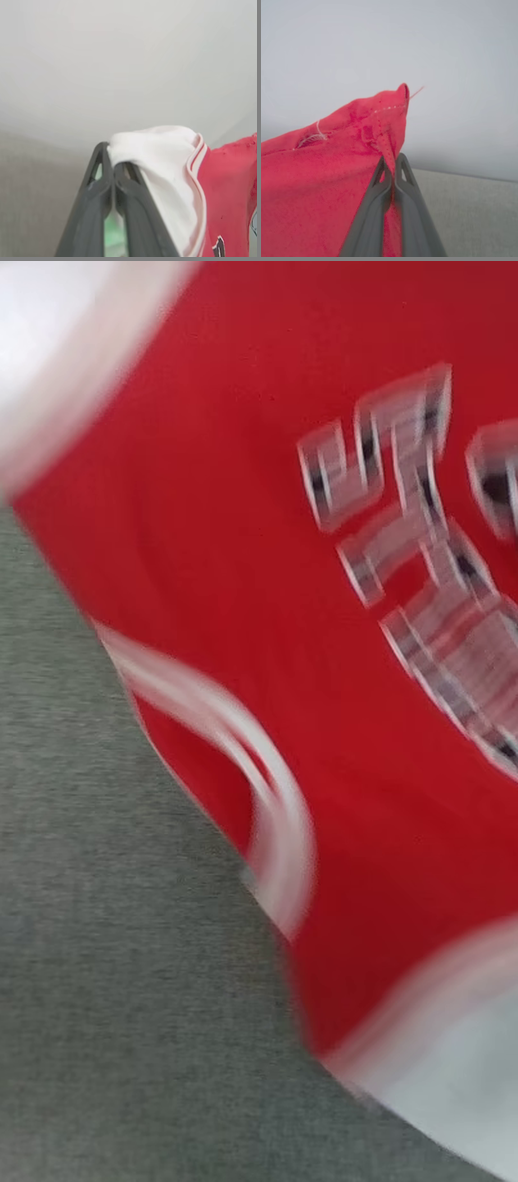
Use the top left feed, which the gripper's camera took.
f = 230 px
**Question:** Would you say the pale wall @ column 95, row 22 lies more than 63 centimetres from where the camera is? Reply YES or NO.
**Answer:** NO

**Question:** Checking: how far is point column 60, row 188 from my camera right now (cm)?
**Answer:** 28.3 centimetres

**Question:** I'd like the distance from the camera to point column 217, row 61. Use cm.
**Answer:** 48.2 centimetres

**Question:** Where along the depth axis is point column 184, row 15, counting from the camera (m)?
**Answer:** 0.379 metres

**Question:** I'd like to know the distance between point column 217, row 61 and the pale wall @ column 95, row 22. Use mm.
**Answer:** 277 millimetres

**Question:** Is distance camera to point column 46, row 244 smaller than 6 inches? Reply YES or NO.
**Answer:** NO

